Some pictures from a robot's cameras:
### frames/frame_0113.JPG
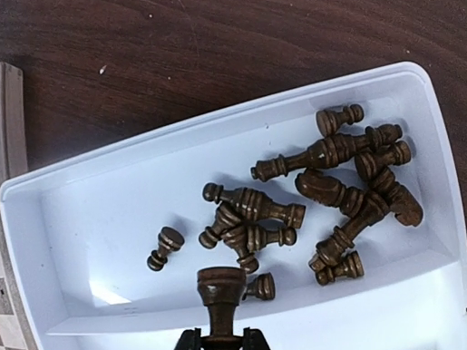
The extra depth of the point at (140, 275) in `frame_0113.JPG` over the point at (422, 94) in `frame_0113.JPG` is 51 mm.
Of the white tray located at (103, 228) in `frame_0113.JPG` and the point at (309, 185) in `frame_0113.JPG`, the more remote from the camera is the white tray located at (103, 228) in `frame_0113.JPG`.
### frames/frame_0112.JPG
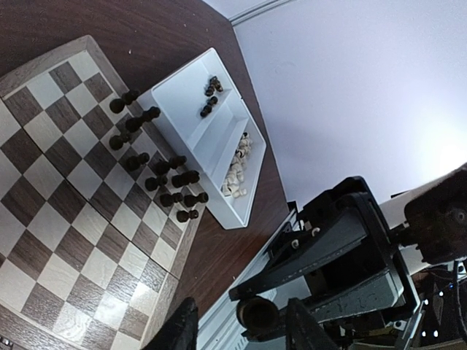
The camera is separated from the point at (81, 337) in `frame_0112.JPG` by 153 mm.
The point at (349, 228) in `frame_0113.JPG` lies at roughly 160 mm from the camera.
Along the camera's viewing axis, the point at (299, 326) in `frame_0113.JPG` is 171 mm out.
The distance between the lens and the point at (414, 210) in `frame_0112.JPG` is 98 mm.
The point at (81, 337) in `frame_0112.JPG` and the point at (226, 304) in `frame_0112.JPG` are 270 mm apart.
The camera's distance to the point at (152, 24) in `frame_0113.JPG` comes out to 197 mm.
